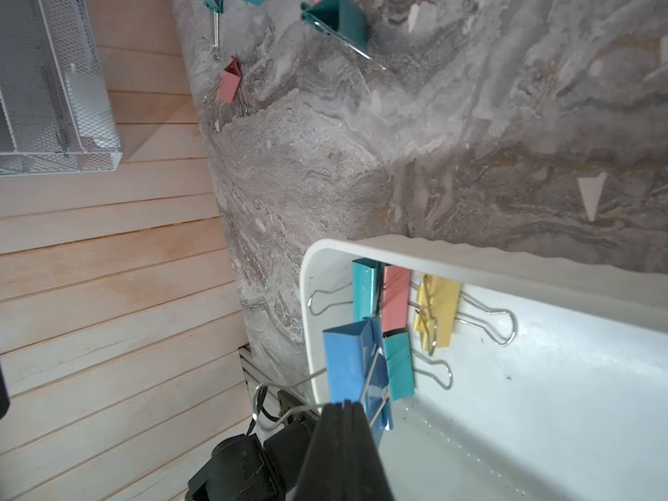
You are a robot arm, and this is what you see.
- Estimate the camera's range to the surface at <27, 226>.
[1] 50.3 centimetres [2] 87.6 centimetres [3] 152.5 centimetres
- [1] 50.3 centimetres
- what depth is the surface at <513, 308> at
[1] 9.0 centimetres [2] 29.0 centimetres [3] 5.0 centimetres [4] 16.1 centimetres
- [4] 16.1 centimetres
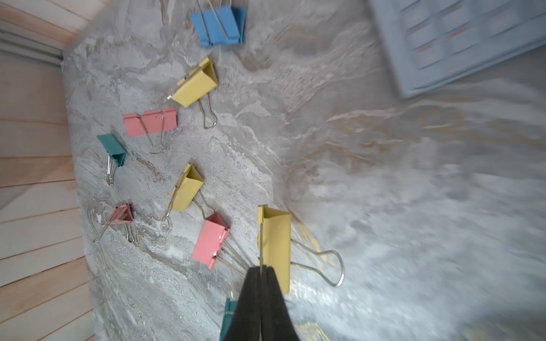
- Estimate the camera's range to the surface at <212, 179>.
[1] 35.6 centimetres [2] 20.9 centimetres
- [2] 20.9 centimetres
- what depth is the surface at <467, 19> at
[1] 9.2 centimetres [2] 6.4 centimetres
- [1] 9.2 centimetres
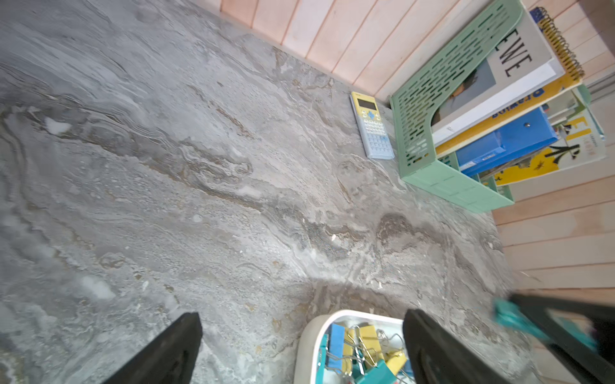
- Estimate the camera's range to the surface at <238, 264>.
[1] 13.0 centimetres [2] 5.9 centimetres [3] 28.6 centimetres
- [3] 28.6 centimetres
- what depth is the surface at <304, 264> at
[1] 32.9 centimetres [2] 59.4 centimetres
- [1] 32.9 centimetres
